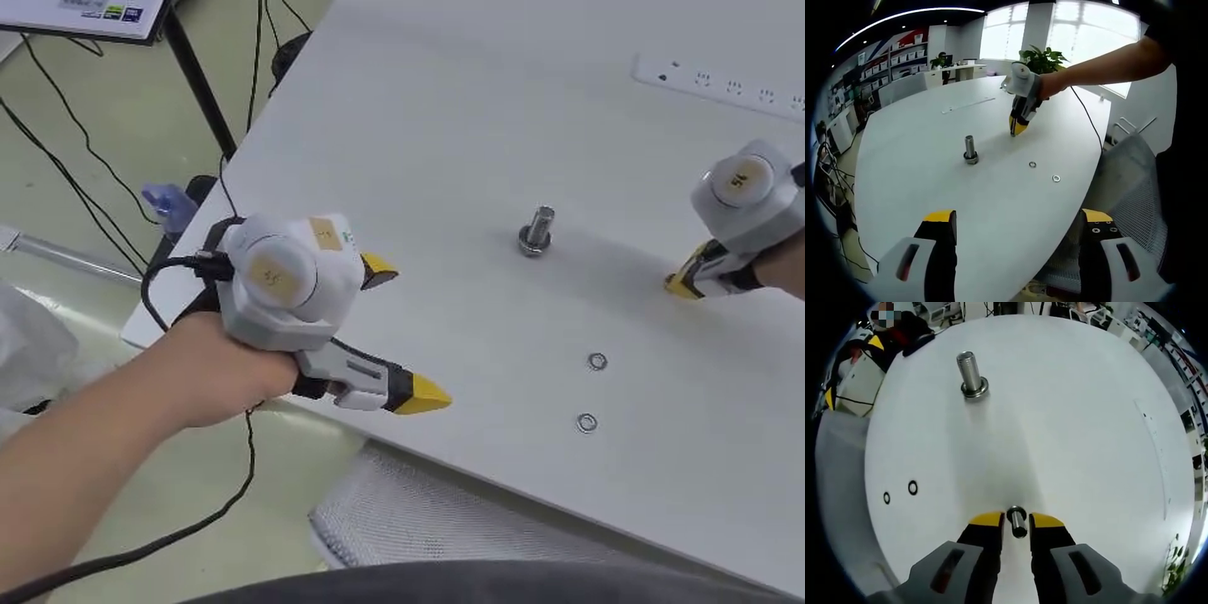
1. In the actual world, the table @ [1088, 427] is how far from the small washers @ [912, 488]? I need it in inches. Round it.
10 inches
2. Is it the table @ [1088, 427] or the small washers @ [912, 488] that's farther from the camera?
The table
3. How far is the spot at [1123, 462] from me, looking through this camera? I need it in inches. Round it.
6 inches
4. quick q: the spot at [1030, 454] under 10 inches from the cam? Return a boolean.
True
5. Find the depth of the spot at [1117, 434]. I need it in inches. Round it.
6 inches
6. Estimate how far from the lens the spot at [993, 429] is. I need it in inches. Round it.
6 inches
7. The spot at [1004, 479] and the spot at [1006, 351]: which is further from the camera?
The spot at [1006, 351]
